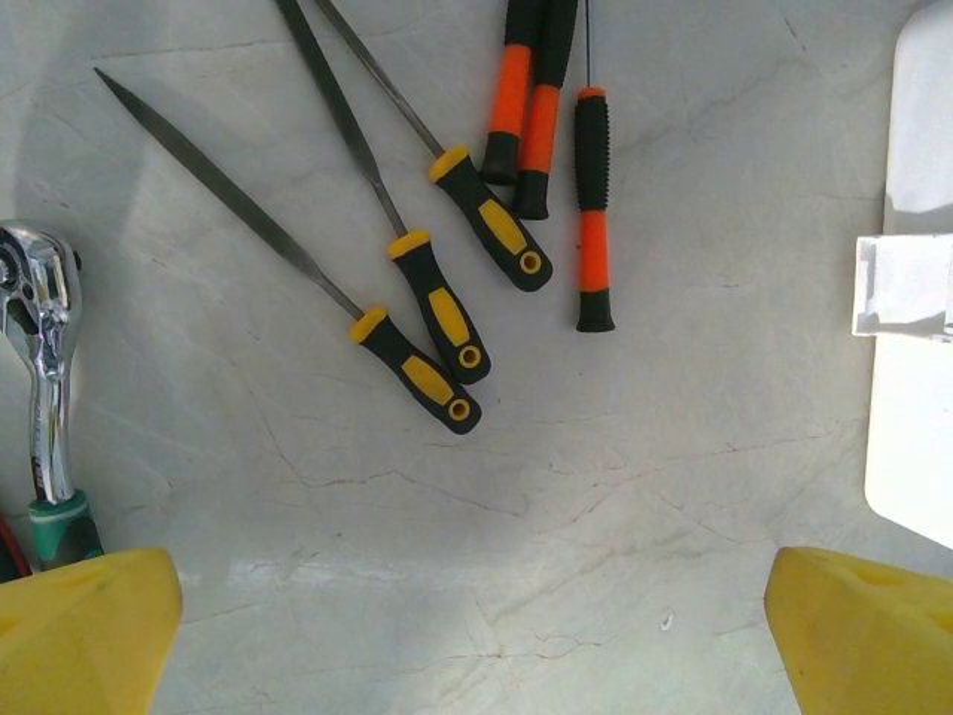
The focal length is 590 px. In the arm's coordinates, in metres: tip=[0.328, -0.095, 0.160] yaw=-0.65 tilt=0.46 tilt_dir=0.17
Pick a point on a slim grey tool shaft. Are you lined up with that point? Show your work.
Slim grey tool shaft: at (154, 122)
Going straight down, the gripper lands at: (353, 409)
Gap right in the picture ≈ -0.063 m
Gap up in the picture ≈ 0.101 m
Picture right, in the arm's axes = (cos(yaw), sin(yaw)) = (cos(-0.65), sin(-0.65)) = (0.796, -0.605)
Picture up, in the arm's axes = (-sin(yaw), cos(yaw)) = (0.605, 0.796)
Move = gap right · picture right + gap up · picture up = -0.063 · (0.796, -0.605) + 0.101 · (0.605, 0.796) = (0.011, 0.119) m
New position = tip + move = (0.328, -0.095) + (0.011, 0.119) = (0.339, 0.024) m
Distance to move = √(0.011² + 0.119²) = 0.120 m
Lined up (within 0.02 m)? 0.120 ≥ 0.02, so no
